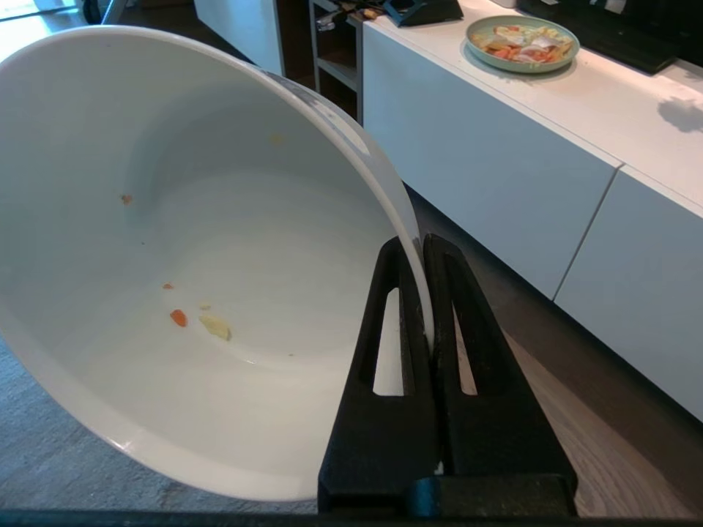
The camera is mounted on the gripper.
**If you stretched a string from pixel [658, 36] straight to pixel [595, 311], how long would it be? Round it. Reply in plain English.**
Close to 52 centimetres.

**From where this photo was taken, how far away is pixel [595, 311]? Round it. Reply in plain English.**
74 centimetres or so.

**In this picture, how far from the camera is pixel [470, 69]? Round it. Reply in plain English.**
Maybe 77 centimetres.

**From the camera, how far is pixel [0, 356]? Round it. Reply in plain English.**
90 centimetres.

**How much distance separates the camera from pixel [658, 36]? Round it. Reply in plain English.**
Its depth is about 81 centimetres.

**How far off is pixel [403, 146] from whoever took this picture? Round it. Reply in plain English.**
The camera is 99 centimetres from pixel [403, 146].

